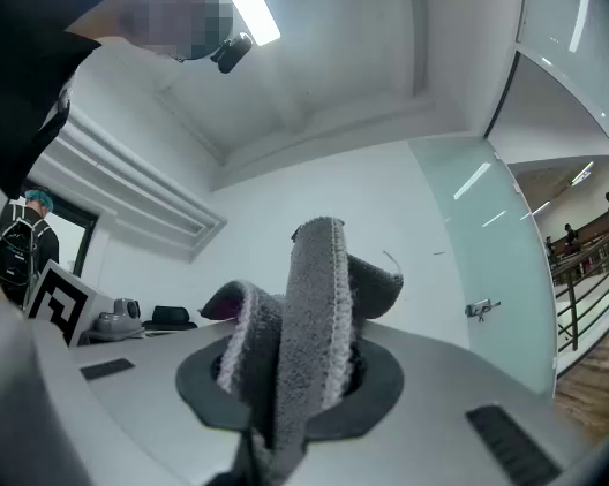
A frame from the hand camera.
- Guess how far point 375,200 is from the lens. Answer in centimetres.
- Close to 129.4 cm.
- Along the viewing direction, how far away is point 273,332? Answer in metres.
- Looks like 0.079 m.
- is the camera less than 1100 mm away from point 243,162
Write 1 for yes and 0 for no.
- 0
